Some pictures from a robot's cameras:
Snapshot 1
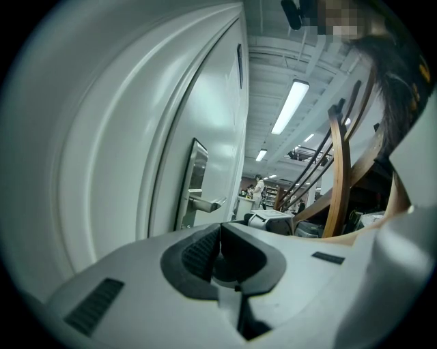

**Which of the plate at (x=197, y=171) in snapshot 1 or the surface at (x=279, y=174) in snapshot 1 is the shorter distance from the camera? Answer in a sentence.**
The plate at (x=197, y=171) in snapshot 1 is the nearer one.

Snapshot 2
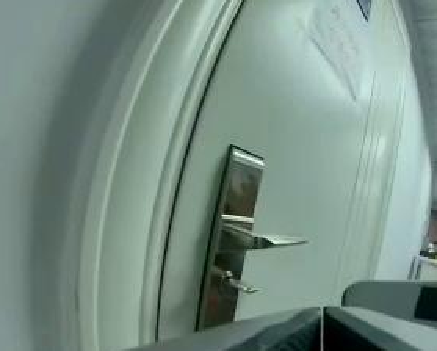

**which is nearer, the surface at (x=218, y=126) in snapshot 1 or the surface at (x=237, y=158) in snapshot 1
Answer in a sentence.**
It looks like the surface at (x=218, y=126) in snapshot 1 is nearer.

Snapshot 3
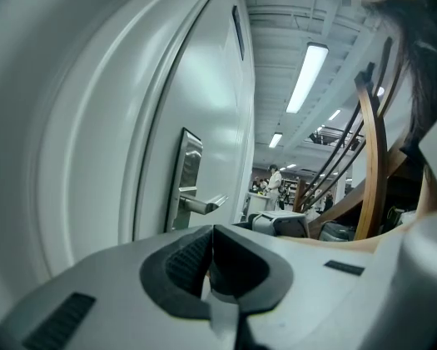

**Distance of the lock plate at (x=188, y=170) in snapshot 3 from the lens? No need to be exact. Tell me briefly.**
Roughly 219 millimetres.

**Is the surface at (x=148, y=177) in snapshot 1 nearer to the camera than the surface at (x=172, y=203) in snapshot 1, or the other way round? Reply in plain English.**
The surface at (x=148, y=177) in snapshot 1, by the look of it.

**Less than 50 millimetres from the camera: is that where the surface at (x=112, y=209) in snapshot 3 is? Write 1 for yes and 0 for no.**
0

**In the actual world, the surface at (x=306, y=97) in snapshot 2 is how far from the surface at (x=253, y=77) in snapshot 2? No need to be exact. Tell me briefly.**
Looks like 150 millimetres.

